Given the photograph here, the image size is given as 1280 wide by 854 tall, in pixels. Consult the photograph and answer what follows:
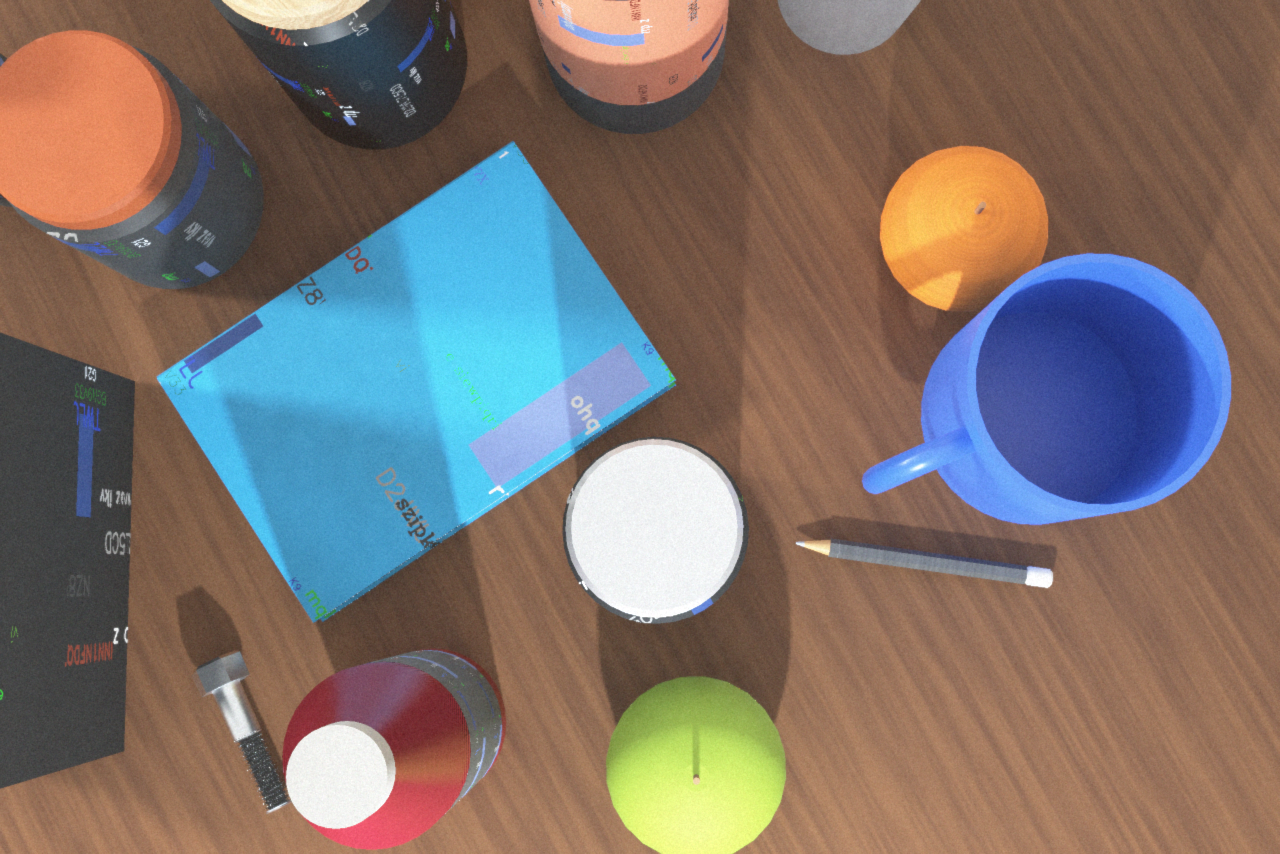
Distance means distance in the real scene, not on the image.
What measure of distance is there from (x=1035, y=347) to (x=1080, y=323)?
2.1cm

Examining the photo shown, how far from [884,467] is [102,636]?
1.020 ft

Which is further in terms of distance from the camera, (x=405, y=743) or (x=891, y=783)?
(x=891, y=783)

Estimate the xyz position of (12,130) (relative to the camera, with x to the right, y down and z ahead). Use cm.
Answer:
(-21.8, -10.3, 53.8)

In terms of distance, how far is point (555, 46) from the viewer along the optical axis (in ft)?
1.888

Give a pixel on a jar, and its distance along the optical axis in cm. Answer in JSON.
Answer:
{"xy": [124, 161], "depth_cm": 53.6}

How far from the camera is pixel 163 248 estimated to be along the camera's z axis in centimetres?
58.3

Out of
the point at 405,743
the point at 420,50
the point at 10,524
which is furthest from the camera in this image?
the point at 420,50

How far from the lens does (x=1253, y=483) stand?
24.71 inches

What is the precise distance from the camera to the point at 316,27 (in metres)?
0.517

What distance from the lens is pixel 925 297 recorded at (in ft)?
1.984

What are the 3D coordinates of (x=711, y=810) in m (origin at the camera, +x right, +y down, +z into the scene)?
(0.026, 0.139, 0.561)

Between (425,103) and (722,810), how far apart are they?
0.975 ft

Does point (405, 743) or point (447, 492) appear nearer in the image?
point (405, 743)

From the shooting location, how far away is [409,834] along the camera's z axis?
1.643 ft

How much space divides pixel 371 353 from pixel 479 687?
14.3 cm

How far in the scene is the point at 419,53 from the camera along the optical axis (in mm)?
574

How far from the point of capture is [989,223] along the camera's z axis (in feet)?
1.906
